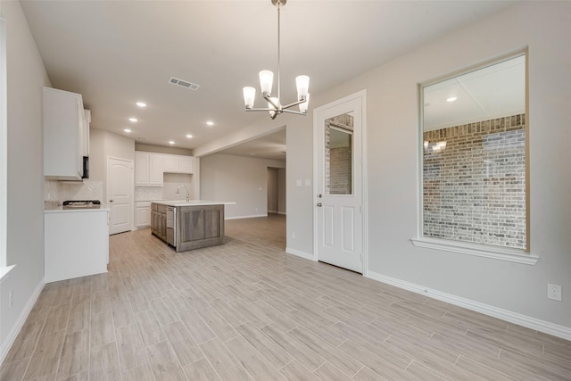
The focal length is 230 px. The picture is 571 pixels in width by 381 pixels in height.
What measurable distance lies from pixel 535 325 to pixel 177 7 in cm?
396

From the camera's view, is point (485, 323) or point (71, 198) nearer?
point (485, 323)

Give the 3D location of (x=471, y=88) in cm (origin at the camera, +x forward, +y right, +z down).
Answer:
(252, 200, -109)

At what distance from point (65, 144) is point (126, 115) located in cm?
210

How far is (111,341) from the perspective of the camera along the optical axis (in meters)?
1.75

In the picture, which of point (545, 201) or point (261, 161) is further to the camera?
point (261, 161)

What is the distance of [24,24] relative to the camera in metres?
2.09

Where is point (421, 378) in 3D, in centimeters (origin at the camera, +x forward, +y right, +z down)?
(140, 82, 113)

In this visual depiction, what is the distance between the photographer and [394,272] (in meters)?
2.79

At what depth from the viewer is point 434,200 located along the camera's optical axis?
2.64 metres

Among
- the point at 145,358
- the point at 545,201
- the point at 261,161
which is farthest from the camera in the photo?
the point at 261,161

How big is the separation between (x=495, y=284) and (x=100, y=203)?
583cm

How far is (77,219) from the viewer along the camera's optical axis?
3029 millimetres

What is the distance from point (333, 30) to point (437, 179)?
6.34 ft

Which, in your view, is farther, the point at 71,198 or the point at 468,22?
the point at 71,198

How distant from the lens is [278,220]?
8.84 metres

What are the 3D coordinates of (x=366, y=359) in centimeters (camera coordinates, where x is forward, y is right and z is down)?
(157, 54, 113)

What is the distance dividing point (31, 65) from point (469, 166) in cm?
459

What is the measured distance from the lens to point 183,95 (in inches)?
150

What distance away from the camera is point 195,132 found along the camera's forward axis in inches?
241

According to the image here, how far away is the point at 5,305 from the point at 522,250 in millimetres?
4051

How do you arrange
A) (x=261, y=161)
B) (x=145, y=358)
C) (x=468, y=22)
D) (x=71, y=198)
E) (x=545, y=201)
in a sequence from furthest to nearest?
(x=261, y=161), (x=71, y=198), (x=468, y=22), (x=545, y=201), (x=145, y=358)

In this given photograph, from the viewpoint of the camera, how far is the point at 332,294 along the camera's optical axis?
8.38 ft
